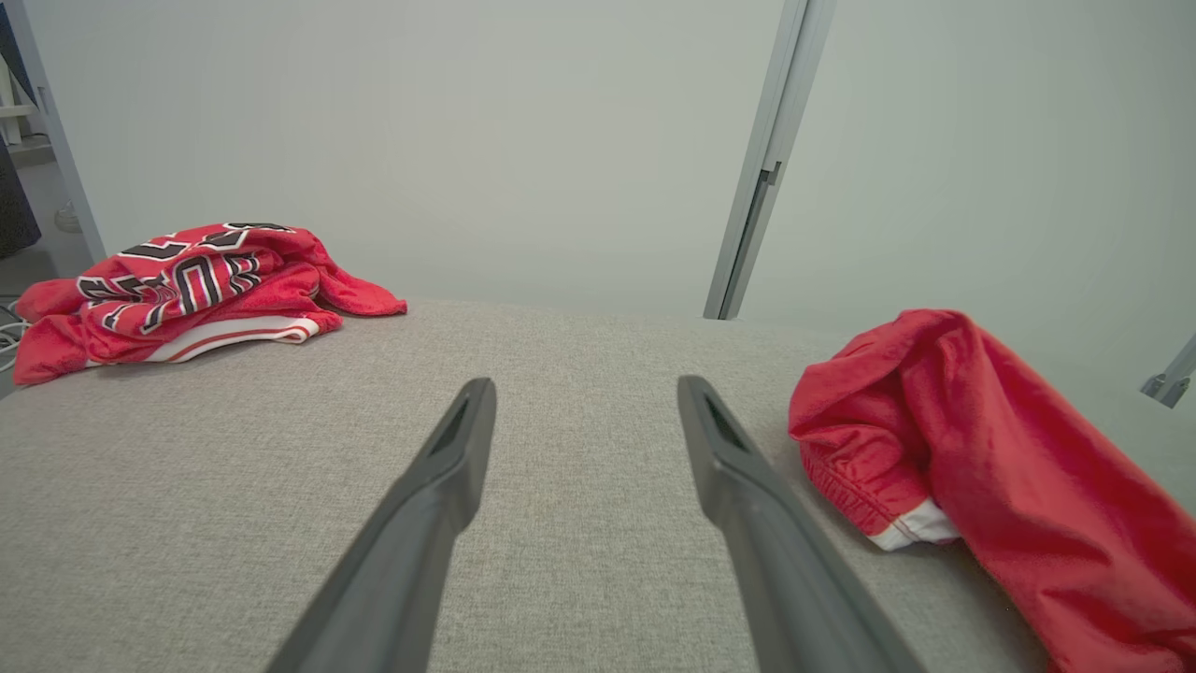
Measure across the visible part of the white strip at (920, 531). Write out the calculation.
Actual size ~ 3.0 cm
Endpoints: (892, 550), (946, 515)
Apparent size = sqrt((946 - 892)**2 + (550 - 515)**2) = 64 px
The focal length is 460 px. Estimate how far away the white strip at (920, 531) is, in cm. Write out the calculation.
Distance from the camera = focal length * actual size / apparent size = 460 * 3.0 / 64 = 21.6 cm
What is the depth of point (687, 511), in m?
0.23
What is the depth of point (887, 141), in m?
0.66
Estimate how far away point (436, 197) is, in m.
0.65
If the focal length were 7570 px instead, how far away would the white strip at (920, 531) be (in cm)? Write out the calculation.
Distance from the camera = focal length * actual size / apparent size = 7570 * 3.0 / 64 = 354.8 cm
